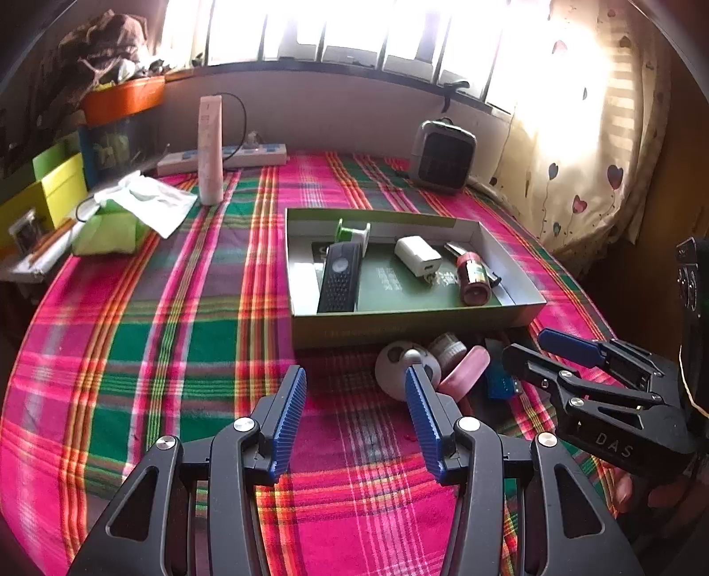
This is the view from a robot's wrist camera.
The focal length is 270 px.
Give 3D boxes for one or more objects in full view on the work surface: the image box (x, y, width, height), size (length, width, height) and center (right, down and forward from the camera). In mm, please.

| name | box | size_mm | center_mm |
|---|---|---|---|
| blue plastic object | [269, 368, 38, 115] | [48, 5, 79] | [-27, 66, 104] |

